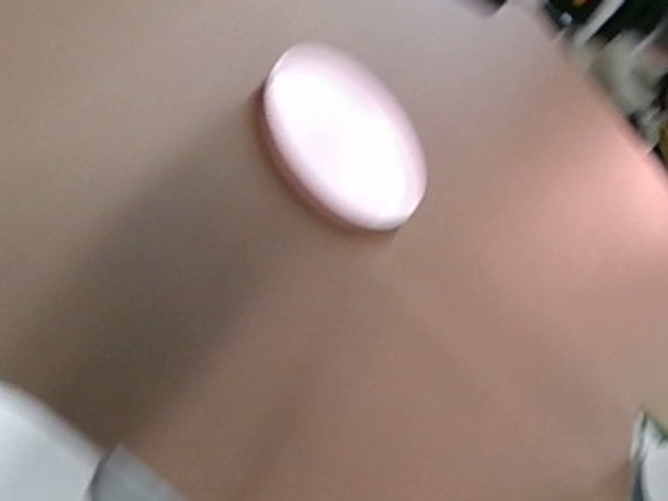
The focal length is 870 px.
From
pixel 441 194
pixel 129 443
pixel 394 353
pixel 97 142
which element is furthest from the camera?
pixel 441 194

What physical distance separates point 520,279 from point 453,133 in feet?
0.635

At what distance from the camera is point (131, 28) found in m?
0.740

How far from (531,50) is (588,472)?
0.729m

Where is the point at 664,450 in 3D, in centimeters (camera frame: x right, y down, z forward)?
(38.1, 23.1, 95.6)

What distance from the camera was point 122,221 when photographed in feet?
2.079

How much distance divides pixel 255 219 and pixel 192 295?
108 millimetres

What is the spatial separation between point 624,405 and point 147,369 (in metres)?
0.631

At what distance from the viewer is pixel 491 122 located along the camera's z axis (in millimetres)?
1118

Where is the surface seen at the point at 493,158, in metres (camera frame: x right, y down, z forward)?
(0.199, -0.114, 1.072)

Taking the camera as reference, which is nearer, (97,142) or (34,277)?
(34,277)

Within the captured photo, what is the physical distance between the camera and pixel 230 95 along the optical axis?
78.2 centimetres

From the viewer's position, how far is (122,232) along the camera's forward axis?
2.063ft

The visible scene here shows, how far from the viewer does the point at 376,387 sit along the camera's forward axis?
2.368 feet

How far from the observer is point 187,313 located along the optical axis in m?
0.631

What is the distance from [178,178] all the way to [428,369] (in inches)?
10.77

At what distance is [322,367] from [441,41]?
1.928ft

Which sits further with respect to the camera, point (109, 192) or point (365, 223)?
point (365, 223)

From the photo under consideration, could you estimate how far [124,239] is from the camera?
24.66 inches

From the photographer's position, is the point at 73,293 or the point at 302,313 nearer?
the point at 73,293

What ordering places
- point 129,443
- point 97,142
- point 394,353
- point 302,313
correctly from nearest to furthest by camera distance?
point 129,443
point 97,142
point 302,313
point 394,353

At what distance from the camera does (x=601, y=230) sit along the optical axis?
1.199 metres

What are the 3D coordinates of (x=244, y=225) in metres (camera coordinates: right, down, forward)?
(-0.069, -0.019, 0.712)
